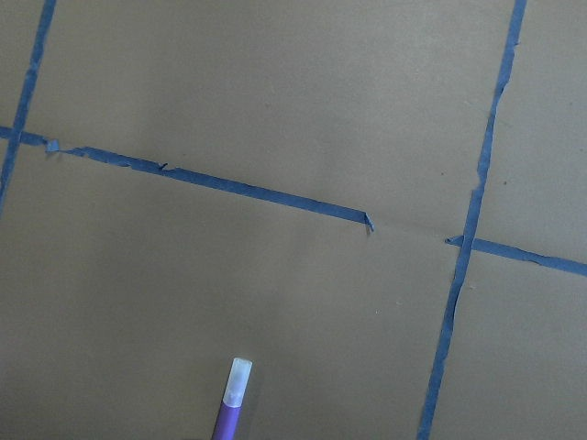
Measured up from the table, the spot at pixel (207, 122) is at 0.0 cm.
